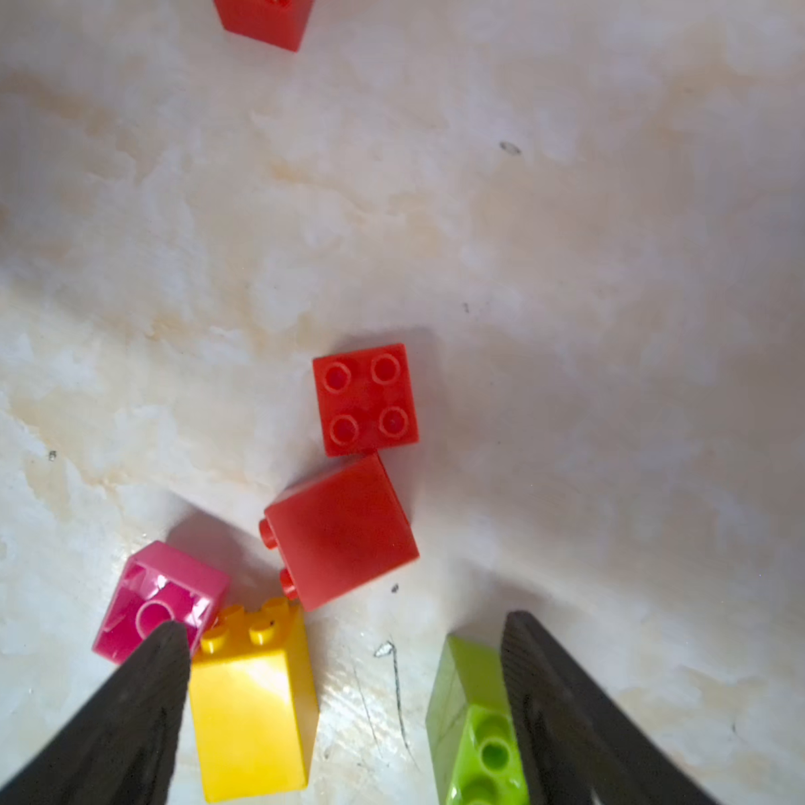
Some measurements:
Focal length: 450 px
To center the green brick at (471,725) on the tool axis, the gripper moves 3.5 cm to the right and 4.7 cm down.
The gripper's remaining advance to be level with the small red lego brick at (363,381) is 7.3 cm.
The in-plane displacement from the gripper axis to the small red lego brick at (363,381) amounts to 0.5 cm to the right and 2.3 cm up.
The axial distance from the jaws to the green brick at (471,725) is 1.1 cm.
